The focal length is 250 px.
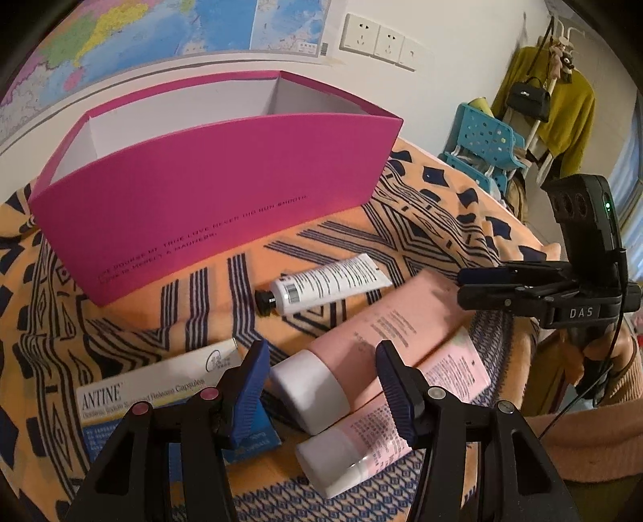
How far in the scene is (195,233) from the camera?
153 mm

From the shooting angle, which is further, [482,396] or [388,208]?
[388,208]

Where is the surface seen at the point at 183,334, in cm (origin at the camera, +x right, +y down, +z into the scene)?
(-8.2, 3.0, 12.7)

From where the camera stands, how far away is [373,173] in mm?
228

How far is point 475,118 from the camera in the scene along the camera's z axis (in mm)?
593

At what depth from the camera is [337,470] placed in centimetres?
8.6

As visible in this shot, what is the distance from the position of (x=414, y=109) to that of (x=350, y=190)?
54.2 cm

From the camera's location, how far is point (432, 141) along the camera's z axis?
0.691 m

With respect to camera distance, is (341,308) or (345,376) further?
(341,308)

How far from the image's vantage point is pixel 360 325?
5.44 inches

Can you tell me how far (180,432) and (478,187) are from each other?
516 millimetres

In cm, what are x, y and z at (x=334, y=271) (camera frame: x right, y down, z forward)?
(0.8, -0.8, 17.2)

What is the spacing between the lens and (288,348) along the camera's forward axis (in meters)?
0.148

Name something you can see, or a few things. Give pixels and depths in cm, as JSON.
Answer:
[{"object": "white tube", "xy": [326, 283], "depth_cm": 16.2}, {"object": "smaller pink tube", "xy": [386, 426], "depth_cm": 10.2}, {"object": "patterned cloth", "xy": [422, 225], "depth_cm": 25.8}, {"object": "open magenta box", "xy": [217, 189], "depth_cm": 13.8}]

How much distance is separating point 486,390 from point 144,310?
0.848 feet

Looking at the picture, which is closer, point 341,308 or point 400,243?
point 341,308

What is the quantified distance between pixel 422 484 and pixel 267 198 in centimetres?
18.5

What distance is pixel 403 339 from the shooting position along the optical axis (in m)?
0.138
